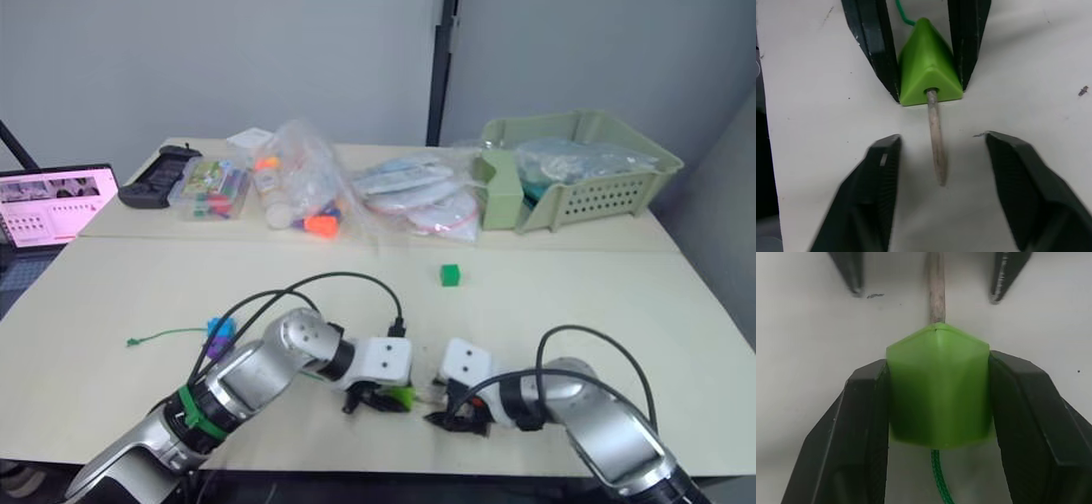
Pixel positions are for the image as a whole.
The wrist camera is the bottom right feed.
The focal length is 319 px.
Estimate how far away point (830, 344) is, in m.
0.105
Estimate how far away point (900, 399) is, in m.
0.088
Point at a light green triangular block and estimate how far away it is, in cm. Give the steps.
Position in the image: (938, 396)
Edge pixels: (936, 323), (943, 447)
Span in pixels = √((943 − 936)² + (447 − 323)²) = 124 px
Physical span ≈ 3.1 cm
Distance from the camera = focal length × physical span ÷ span in pixels = 319 × 3.1 ÷ 124 = 8.0 cm
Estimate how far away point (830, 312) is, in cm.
10.9
